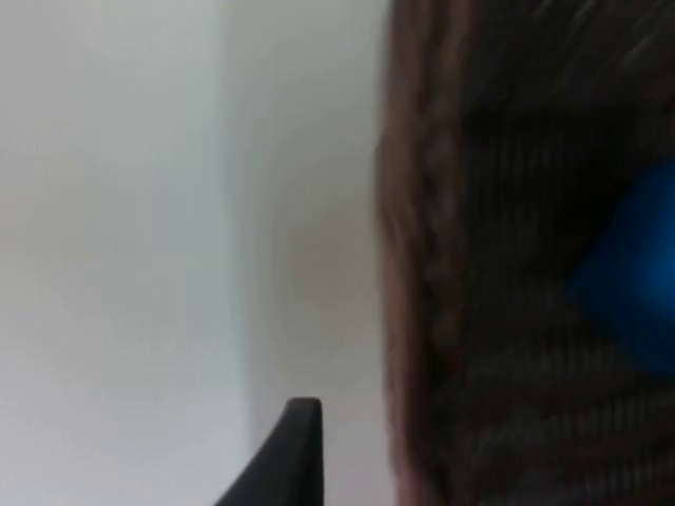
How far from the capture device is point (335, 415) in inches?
8.18

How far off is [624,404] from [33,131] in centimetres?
21.0

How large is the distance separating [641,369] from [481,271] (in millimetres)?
73

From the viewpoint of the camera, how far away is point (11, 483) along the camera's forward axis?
0.180 meters

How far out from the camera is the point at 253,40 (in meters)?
0.191

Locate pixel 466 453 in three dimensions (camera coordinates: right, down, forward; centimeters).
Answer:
(4.2, 6.4, 21.9)

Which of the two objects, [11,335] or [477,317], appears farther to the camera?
[477,317]

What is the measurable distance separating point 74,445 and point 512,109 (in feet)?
0.541

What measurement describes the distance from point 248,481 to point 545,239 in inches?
5.48

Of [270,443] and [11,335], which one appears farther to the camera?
[11,335]

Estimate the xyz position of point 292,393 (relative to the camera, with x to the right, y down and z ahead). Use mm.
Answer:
(-15, 41, 203)

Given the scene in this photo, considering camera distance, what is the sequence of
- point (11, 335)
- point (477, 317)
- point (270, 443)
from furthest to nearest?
point (477, 317) > point (11, 335) > point (270, 443)

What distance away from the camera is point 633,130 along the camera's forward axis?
0.715 feet

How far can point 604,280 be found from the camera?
20.7 centimetres

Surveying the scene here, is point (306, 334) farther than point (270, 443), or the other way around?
point (306, 334)

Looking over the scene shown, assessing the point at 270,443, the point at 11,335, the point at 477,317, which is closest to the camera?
the point at 270,443

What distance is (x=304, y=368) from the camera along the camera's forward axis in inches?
8.04

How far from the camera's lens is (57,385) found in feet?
0.597

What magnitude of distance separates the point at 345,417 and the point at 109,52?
0.129 meters

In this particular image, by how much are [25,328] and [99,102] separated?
0.065m

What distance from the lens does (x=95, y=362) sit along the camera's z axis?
0.185 meters

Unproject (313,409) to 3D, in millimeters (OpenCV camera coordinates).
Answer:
(-6, 31, 138)

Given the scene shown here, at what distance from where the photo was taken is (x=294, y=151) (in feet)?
0.650
